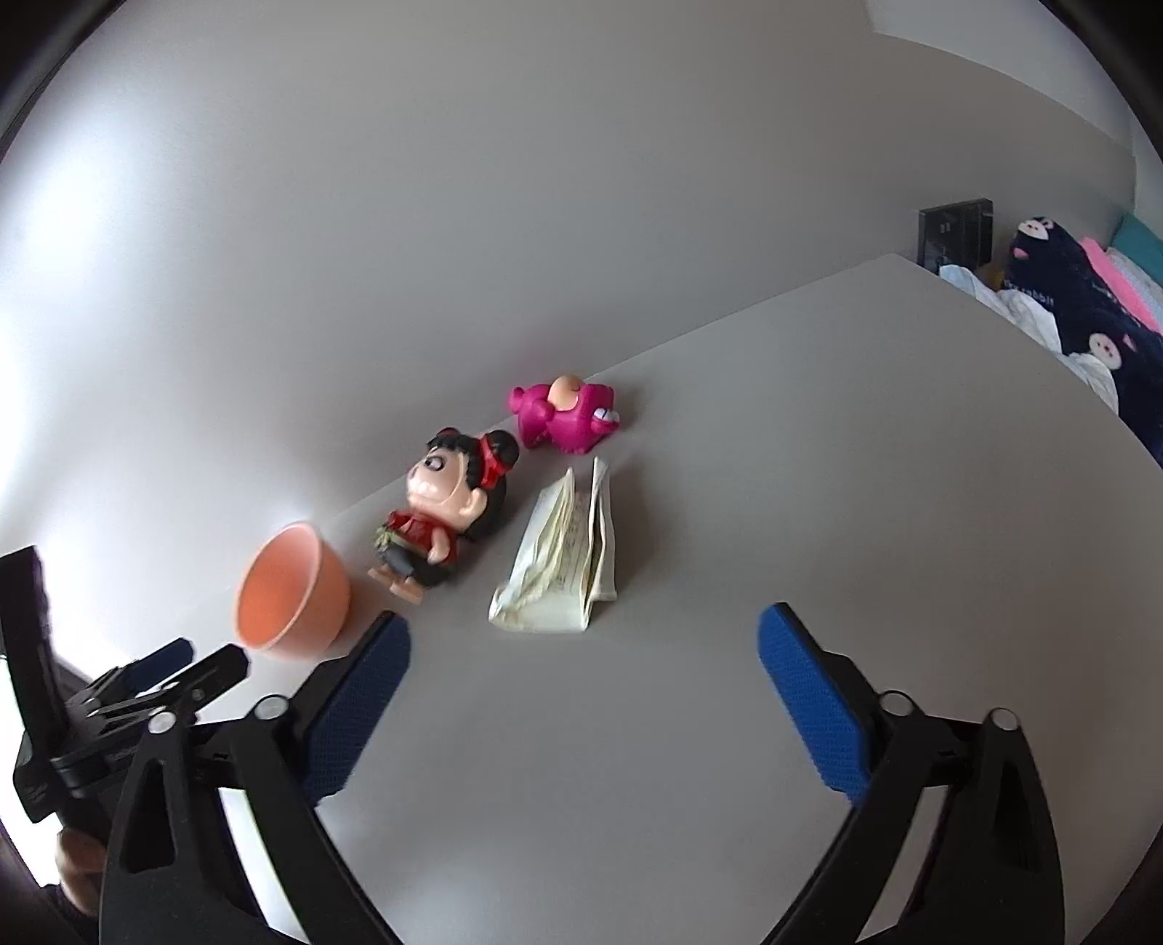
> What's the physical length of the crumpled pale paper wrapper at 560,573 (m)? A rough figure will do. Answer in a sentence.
The longest measurement of the crumpled pale paper wrapper at 560,573 is around 0.08 m.
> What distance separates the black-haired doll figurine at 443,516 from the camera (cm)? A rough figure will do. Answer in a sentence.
The distance between the lens and the black-haired doll figurine at 443,516 is 21 cm.
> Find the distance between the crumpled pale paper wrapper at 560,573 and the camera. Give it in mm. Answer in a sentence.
Measured from the camera, the crumpled pale paper wrapper at 560,573 is 180 mm away.
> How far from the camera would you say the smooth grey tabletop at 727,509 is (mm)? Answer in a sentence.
The smooth grey tabletop at 727,509 sits 199 mm from the camera.
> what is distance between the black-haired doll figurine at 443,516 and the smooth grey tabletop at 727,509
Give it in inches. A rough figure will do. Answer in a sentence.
The vector from the black-haired doll figurine at 443,516 to the smooth grey tabletop at 727,509 has a length of 5 in.
